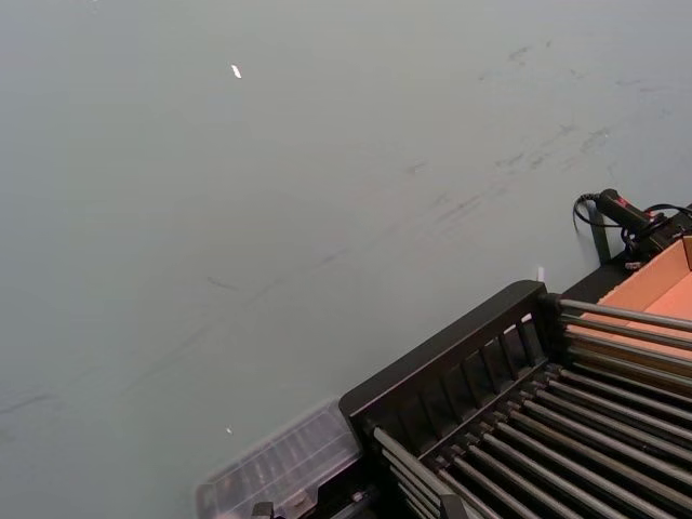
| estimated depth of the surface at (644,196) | 0.60 m |
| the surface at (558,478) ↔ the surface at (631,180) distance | 0.45 m |
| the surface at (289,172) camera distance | 0.39 m |
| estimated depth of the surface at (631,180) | 0.59 m |
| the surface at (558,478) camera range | 0.31 m |
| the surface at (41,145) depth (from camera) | 0.32 m |
